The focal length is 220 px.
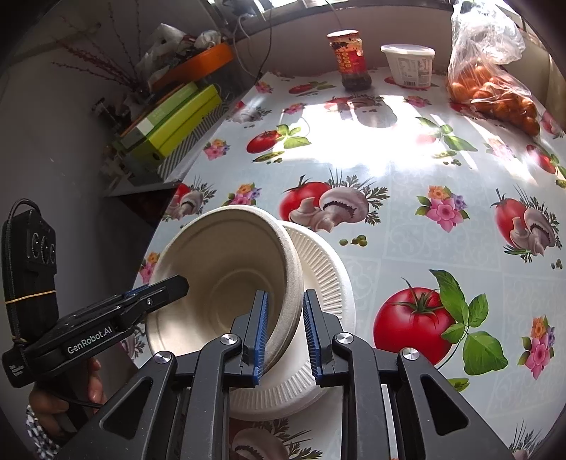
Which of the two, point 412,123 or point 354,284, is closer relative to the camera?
point 354,284

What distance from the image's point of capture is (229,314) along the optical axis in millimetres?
166

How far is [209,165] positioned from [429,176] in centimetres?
35.6

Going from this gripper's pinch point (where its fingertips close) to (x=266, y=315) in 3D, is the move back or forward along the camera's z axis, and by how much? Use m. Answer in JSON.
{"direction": "back", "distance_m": 0.025}

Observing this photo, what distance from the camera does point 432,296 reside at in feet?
0.46

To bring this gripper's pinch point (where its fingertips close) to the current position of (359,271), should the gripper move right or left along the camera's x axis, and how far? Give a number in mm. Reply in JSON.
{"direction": "right", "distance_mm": 65}

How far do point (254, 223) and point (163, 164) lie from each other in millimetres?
429

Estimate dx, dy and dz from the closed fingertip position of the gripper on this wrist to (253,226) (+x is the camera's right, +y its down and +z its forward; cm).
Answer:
(-2.1, -4.7, 2.2)

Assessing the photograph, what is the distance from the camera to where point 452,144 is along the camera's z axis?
7.93 inches

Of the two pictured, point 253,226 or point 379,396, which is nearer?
point 379,396

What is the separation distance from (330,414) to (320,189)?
0.23m

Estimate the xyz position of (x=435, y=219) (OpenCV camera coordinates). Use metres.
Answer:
(0.145, -0.020, 0.169)

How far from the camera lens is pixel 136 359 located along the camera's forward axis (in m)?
0.21

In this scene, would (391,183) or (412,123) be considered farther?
(412,123)

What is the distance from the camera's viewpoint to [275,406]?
0.12 metres

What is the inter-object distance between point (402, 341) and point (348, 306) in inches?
2.15

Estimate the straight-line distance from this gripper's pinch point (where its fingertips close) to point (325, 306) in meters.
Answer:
0.04

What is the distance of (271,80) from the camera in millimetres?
494

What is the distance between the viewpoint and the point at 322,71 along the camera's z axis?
0.50 m

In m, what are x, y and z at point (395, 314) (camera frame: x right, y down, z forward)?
(0.088, 0.057, 0.146)

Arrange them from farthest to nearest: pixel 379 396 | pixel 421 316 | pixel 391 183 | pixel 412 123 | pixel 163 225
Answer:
1. pixel 163 225
2. pixel 412 123
3. pixel 391 183
4. pixel 421 316
5. pixel 379 396

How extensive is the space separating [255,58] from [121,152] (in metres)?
0.63

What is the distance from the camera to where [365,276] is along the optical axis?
0.564 feet

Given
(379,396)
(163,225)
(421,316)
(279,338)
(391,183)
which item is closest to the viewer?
(379,396)

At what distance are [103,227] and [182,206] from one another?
2.646 feet

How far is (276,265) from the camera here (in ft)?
0.49

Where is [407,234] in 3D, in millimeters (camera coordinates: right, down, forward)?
(113, -5, 175)
